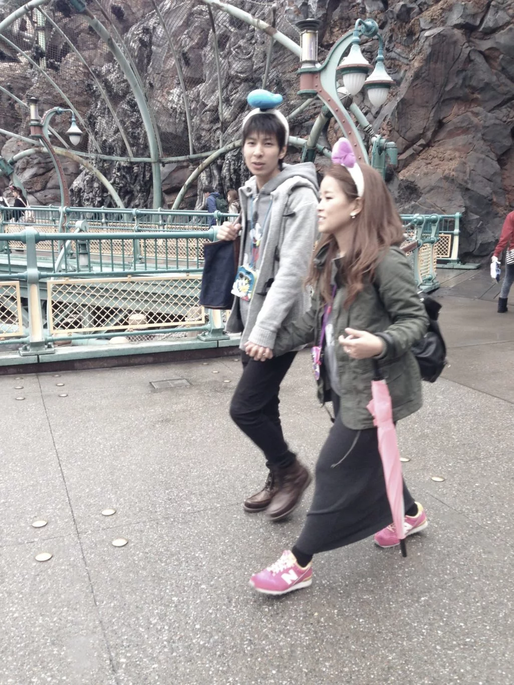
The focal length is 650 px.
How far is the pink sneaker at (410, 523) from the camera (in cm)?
274.4
